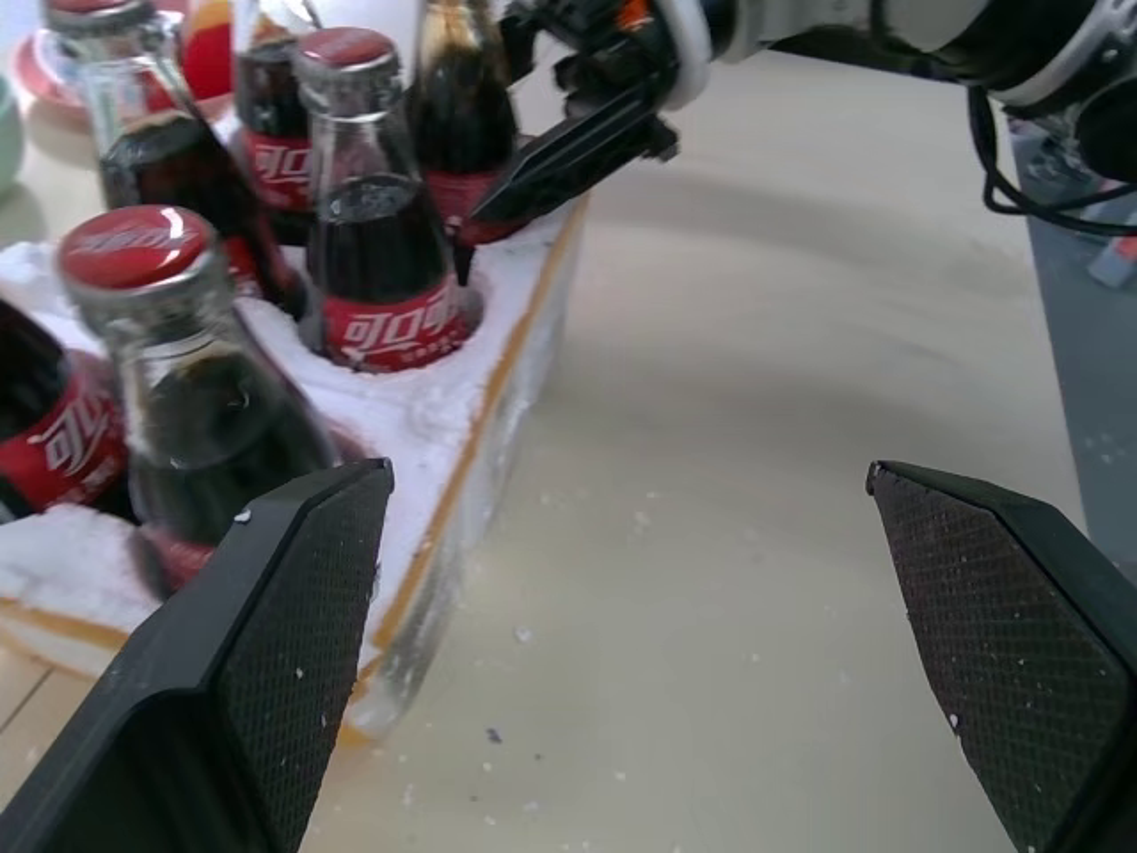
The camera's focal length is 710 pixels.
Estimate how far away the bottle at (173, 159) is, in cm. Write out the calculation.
Actual size: about 4.0 cm
Edge pixels: (105, 197), (216, 137)
Size in the image = sqrt((216 - 105)^2 + (197 - 137)^2) = 126 px
Distance = focal length * actual size / size in the image = 710 * 4.0 / 126 = 22.5 cm
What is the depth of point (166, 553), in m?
0.172
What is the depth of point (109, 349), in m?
0.138
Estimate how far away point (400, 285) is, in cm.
22.3
